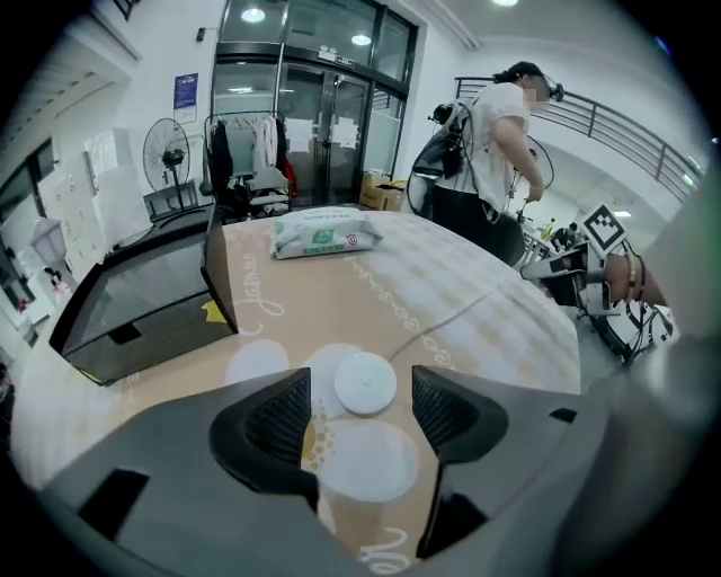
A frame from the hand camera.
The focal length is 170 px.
Is pixel (283, 340) nearer to the camera than pixel (510, 287), or the other way round?

pixel (283, 340)

What's the camera depth reading for pixel (358, 345)? Answer in inches. Digits only.

6.6

How far away does pixel (335, 274) sit from the point where this was shot? Answer in inches. Digits only.

9.9

Camera-to-pixel (241, 267) range? Answer in inches. Digits only.

9.2

Guess how far pixel (393, 224) is from the lens. Answer in inches. Digits only.

18.3

Give the depth of pixel (497, 182) relative to the camera. Answer in inches. Digits only.

20.6

Distance of pixel (283, 340) relative to pixel (497, 182)? Answer in inches. Digits only.

34.7

